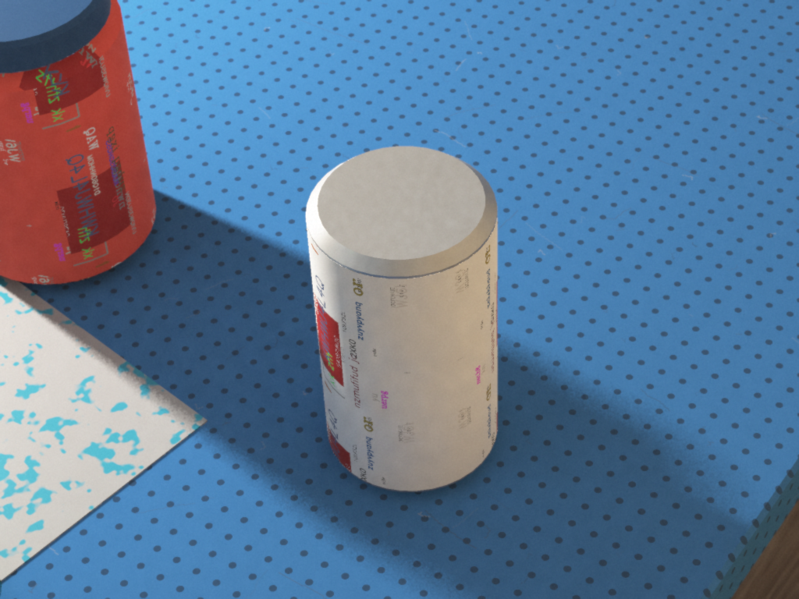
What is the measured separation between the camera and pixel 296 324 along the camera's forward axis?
767 mm

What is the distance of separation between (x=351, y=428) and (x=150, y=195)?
0.170m

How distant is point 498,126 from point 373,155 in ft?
0.678

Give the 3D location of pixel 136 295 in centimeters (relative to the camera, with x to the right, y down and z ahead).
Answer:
(-11.1, -0.1, 78.3)

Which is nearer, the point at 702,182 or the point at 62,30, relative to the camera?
the point at 62,30

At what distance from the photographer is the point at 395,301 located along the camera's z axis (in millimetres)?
625

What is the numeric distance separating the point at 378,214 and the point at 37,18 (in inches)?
6.67

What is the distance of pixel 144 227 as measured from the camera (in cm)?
79.4

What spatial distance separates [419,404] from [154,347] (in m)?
0.147

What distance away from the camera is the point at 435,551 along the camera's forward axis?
683 millimetres

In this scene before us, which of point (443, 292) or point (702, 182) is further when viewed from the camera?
point (702, 182)

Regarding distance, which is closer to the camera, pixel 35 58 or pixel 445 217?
pixel 445 217

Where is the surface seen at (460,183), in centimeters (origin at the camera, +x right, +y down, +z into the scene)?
(2.1, -4.0, 64.2)

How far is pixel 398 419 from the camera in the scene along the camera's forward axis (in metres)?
0.668

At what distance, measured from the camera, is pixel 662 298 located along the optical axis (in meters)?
0.770

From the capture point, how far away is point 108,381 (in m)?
0.748

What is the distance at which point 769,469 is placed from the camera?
0.704 meters

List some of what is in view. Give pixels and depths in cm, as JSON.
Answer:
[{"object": "can", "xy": [406, 315], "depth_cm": 62.9}]
